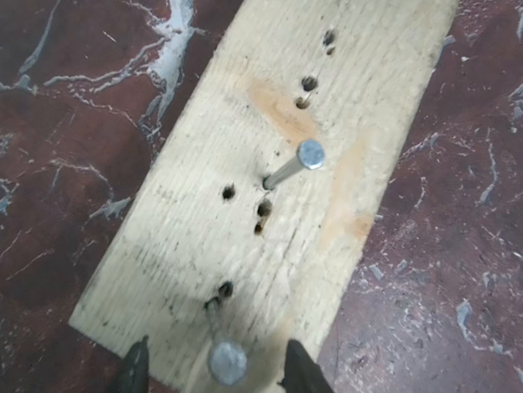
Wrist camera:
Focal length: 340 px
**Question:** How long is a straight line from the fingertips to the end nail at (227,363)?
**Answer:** 31 millimeters

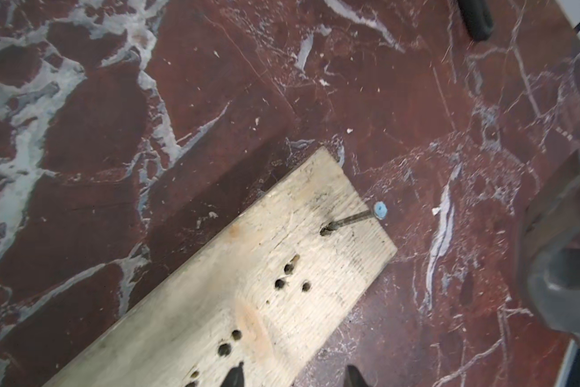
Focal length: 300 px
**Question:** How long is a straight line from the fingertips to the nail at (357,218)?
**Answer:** 104 millimeters

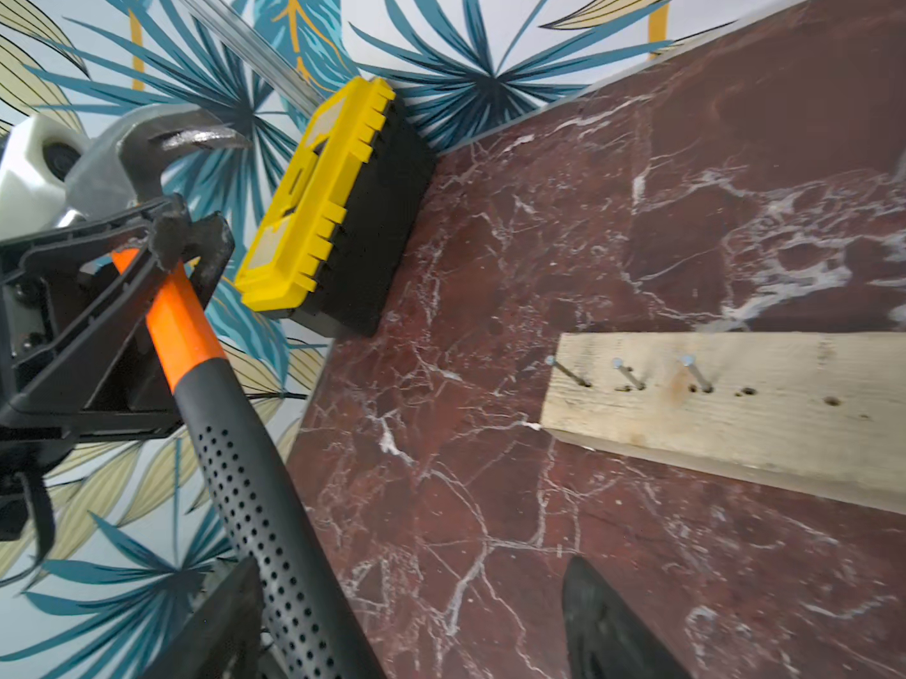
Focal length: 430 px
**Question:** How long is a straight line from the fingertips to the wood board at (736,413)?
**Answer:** 258 millimeters

